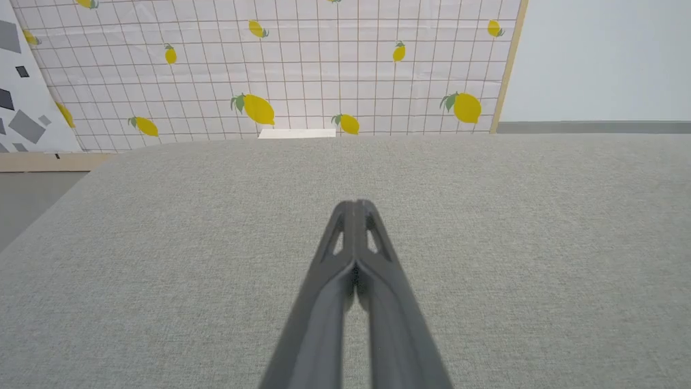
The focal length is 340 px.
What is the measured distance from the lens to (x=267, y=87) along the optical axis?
2.738 ft

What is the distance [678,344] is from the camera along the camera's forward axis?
192mm

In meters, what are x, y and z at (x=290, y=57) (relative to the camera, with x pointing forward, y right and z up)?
(0.794, -0.133, 0.328)

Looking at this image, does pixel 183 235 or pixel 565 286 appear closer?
pixel 565 286

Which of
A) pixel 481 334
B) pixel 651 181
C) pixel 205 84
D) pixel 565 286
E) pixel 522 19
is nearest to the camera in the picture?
pixel 481 334

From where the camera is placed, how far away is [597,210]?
290 millimetres

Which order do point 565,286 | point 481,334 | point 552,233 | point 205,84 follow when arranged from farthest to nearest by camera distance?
point 205,84, point 552,233, point 565,286, point 481,334

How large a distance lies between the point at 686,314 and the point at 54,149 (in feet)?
4.246

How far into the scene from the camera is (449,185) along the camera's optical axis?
1.065 feet

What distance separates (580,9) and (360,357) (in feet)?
3.548

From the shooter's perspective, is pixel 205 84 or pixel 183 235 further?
pixel 205 84

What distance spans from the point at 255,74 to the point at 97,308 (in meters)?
0.700

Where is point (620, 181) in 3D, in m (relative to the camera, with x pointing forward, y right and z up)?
(0.326, 0.270, 0.012)

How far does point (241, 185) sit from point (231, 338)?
0.168 meters

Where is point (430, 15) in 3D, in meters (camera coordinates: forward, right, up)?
(0.743, 0.189, 0.402)

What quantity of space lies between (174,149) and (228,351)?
0.312 meters

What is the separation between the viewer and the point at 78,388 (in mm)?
186

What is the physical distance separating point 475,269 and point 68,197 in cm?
41.2

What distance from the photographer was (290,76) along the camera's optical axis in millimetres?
820

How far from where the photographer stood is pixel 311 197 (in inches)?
12.41

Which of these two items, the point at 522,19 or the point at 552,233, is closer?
the point at 552,233

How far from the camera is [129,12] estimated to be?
72.7 centimetres

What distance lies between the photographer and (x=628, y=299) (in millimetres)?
218
